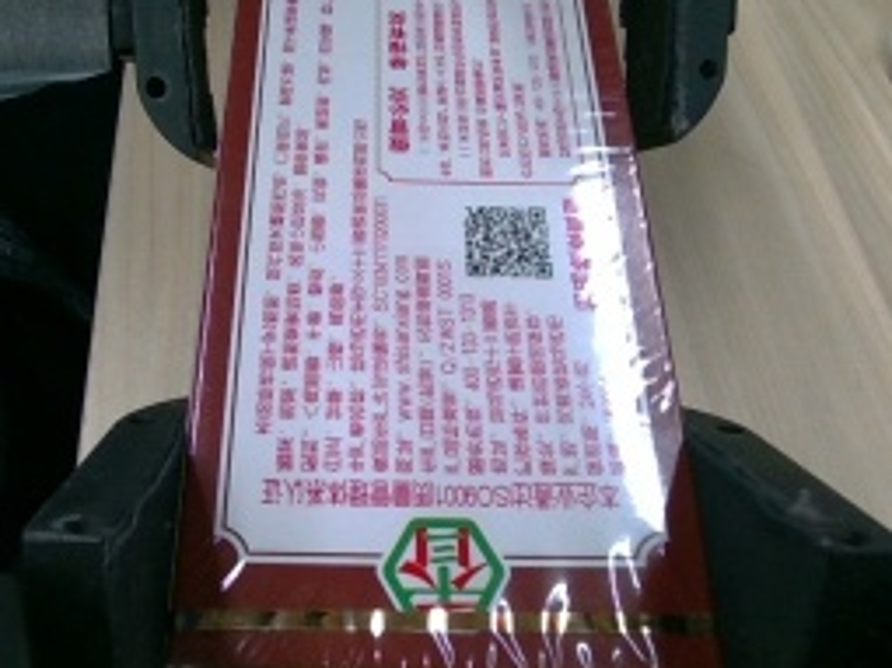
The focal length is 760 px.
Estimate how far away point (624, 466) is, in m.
0.077
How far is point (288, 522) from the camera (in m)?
0.074
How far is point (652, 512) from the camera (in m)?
0.075
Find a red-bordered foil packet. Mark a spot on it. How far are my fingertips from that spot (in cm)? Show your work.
Where the fingertips would meet: at (408, 439), depth ≈ 11.2 cm
Red-bordered foil packet: at (439, 526), depth ≈ 7.3 cm
Ahead = object depth - fingertip depth = 7.3 - 11.2 = -3.9 cm
Right of the fingertips ≈ 0.0 cm
Down from the fingertips ≈ 0.6 cm
Total distance = √(ahead² + right² + down²) = √((-3.9)² + 0.0² + 0.6²) = 3.9 cm
